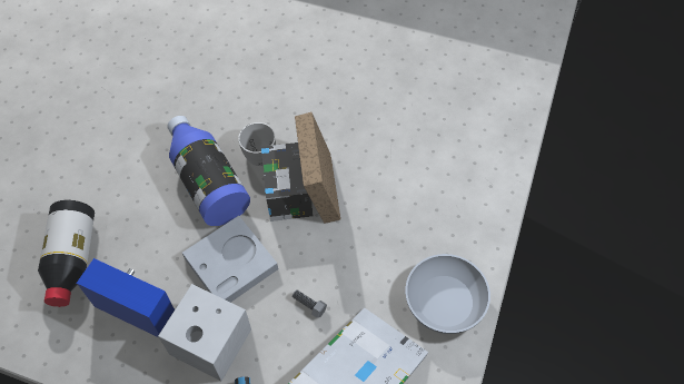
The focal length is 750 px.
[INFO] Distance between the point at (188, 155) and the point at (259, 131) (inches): 4.6 in
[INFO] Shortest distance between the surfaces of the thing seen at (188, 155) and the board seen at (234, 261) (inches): 0.3 in
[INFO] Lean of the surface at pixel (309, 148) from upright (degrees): 78°
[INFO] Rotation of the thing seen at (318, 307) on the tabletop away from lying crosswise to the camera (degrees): 34°
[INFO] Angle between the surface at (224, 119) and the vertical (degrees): 90°
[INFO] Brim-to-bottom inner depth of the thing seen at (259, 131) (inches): 1.5 in
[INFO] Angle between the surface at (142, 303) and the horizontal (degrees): 0°
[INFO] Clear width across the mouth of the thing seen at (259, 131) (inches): 1.9 in
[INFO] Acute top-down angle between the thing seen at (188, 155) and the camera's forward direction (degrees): 30°
